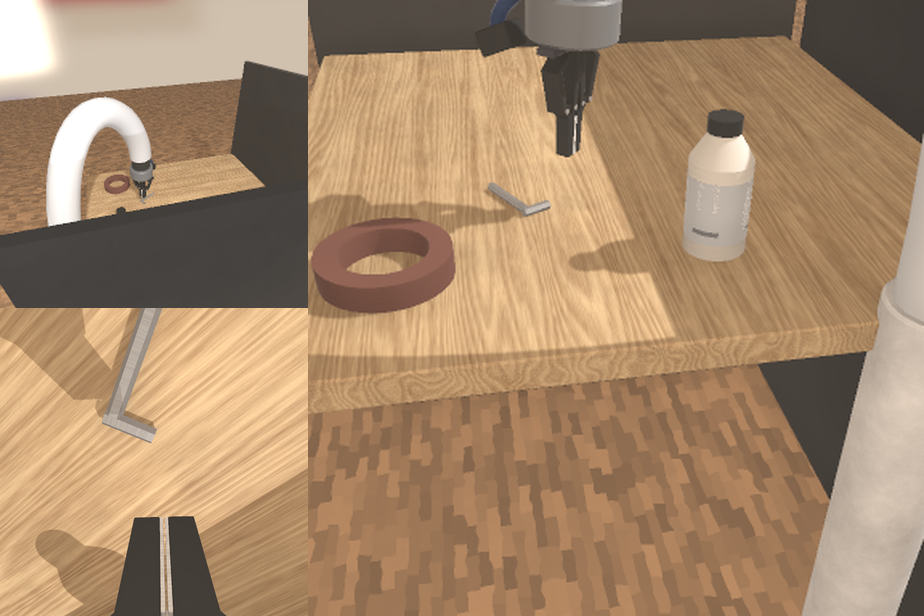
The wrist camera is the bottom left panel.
How far is point (301, 590) to point (228, 530) (inches)? Roughly is fine.
3 inches
I want to know how far point (263, 311) is from the camera. Answer in inches. Roughly is fine.
5 inches
Checking: how far is point (191, 377) from my camera right now (inches)? Roughly is fine.
5 inches
Let me know the depth of the hex key at pixel (130, 377). Answer in inches. Roughly is fine.
5 inches
